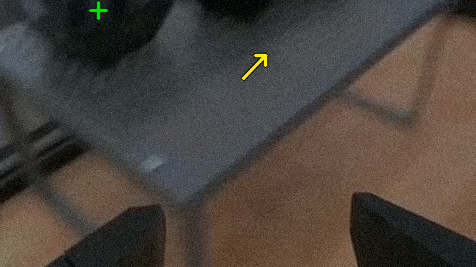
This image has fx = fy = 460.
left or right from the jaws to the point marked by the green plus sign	left
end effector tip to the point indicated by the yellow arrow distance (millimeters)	192
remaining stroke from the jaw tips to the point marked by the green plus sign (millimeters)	206
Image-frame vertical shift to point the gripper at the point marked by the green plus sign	up
